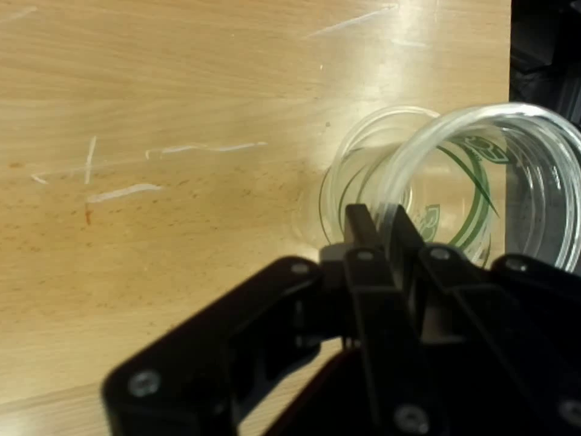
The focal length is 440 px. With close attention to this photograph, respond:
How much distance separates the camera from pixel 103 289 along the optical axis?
0.908 feet

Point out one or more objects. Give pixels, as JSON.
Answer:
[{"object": "standing cup", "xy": [346, 151]}]

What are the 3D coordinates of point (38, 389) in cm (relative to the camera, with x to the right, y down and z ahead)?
(-15.0, 10.3, 27.1)

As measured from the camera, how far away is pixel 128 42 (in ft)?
0.874

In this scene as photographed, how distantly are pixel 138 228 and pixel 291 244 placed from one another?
0.338ft

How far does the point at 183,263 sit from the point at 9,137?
12.0 centimetres

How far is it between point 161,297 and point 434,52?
270mm

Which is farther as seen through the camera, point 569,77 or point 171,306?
point 569,77

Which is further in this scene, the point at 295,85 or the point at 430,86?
the point at 430,86

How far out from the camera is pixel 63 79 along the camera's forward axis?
10.09 inches

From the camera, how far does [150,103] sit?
0.899 feet

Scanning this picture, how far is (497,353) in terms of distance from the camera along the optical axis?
8.0 cm

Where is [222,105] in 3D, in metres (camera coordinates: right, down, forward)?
(-0.044, -0.073, 0.290)

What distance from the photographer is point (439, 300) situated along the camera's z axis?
10.8 cm

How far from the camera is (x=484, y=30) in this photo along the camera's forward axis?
354 mm

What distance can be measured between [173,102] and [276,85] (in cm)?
6.9

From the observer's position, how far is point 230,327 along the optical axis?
0.095 meters

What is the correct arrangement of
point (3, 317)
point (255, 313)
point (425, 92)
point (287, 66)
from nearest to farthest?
point (255, 313) → point (3, 317) → point (287, 66) → point (425, 92)
